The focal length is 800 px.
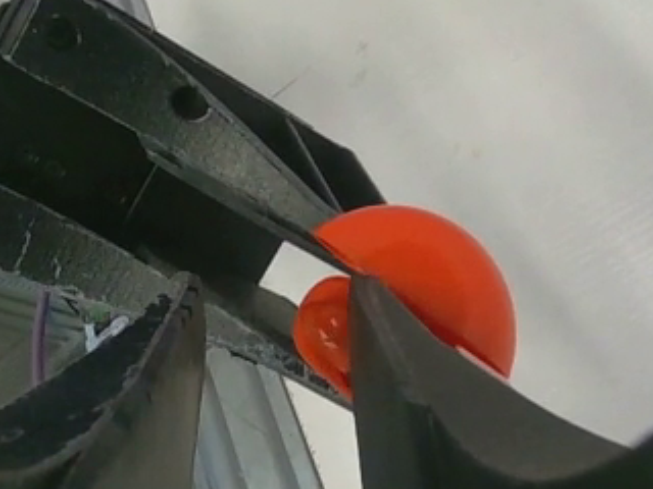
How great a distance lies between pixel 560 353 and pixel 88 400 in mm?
294

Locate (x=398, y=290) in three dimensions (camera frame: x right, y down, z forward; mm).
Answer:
(13, 8, 143)

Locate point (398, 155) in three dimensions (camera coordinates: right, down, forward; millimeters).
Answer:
(38, -47, 421)

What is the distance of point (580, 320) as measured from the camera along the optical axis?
34.9cm

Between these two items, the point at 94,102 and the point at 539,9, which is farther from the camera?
the point at 539,9

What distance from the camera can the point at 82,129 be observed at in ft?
0.64

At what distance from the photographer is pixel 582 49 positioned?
38.2cm

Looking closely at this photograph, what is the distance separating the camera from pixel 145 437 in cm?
8.4

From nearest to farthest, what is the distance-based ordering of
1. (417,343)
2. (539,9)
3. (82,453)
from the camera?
1. (82,453)
2. (417,343)
3. (539,9)

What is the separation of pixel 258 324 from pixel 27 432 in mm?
107

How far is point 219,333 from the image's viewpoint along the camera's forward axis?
0.604ft

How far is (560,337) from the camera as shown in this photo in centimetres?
35.1

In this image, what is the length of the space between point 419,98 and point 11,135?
10.75 inches

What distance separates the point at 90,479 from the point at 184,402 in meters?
0.05

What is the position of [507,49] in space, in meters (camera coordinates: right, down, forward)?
(0.091, -0.099, 0.403)

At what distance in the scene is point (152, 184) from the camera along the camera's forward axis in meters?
0.21

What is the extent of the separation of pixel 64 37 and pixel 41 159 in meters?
0.03

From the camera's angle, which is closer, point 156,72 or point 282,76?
point 156,72

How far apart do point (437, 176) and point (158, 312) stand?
0.30 m

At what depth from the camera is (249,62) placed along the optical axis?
50.1cm

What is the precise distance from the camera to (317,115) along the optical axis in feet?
1.50

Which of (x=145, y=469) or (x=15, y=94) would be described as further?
(x=15, y=94)

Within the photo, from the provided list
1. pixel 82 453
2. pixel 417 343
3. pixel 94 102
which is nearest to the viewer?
pixel 82 453
